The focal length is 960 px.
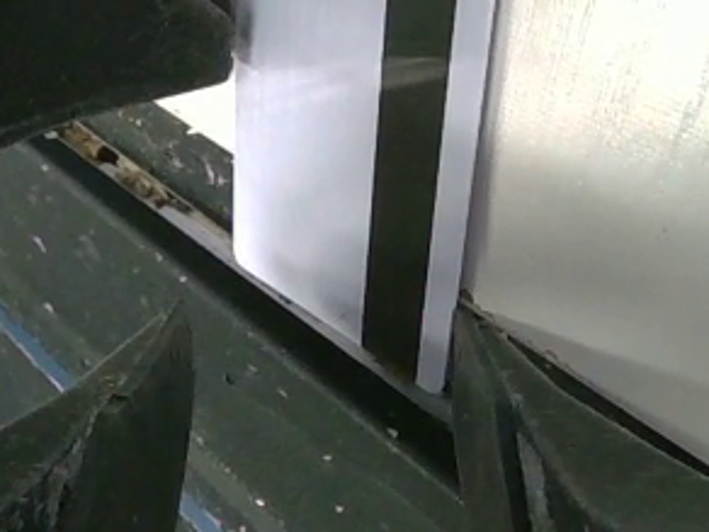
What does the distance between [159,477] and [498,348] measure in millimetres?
47

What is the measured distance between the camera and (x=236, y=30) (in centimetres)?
16.0

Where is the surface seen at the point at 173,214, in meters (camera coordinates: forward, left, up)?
(0.205, 0.039, 0.011)

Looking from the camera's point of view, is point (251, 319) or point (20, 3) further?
point (251, 319)

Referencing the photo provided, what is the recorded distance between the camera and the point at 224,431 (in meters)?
0.205

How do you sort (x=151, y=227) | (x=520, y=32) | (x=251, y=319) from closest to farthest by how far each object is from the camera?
1. (x=520, y=32)
2. (x=251, y=319)
3. (x=151, y=227)

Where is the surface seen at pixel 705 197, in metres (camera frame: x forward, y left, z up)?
(0.109, -0.040, 0.008)

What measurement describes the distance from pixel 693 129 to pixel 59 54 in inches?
3.42

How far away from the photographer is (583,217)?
0.399 feet

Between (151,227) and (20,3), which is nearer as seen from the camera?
(20,3)

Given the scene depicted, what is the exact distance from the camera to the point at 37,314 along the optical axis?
0.257 m

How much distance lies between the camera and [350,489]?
17.8 cm

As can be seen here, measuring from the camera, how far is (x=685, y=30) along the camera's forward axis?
0.341 ft

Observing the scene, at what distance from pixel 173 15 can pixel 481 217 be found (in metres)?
0.054

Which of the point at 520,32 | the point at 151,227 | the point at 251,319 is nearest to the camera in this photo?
the point at 520,32

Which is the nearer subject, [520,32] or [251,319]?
[520,32]

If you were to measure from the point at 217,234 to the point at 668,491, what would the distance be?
128 millimetres

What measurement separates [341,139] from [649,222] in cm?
5.3

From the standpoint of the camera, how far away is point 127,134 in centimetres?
21.0

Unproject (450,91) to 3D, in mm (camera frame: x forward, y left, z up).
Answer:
(130, -13, 24)

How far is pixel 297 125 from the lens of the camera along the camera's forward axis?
156mm

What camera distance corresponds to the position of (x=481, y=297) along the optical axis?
13.9cm

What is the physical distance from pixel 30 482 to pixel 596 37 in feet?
0.258
